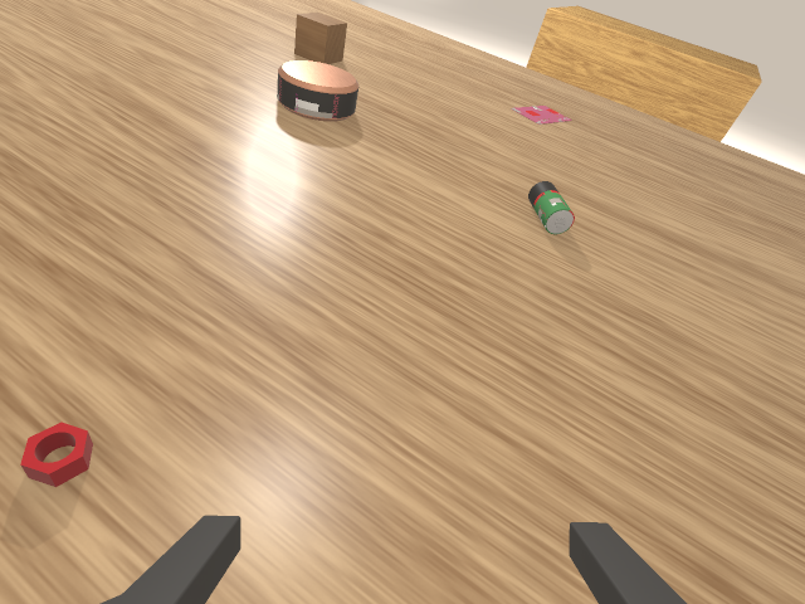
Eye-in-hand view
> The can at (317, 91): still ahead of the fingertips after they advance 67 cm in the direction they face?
no
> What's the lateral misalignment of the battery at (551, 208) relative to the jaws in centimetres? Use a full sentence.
The sideways correction needed to align the end effector with the battery at (551, 208) is 12.5 cm to the right.
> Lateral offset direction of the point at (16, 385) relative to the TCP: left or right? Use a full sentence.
Compared with the jaws, the point at (16, 385) is off to the left.
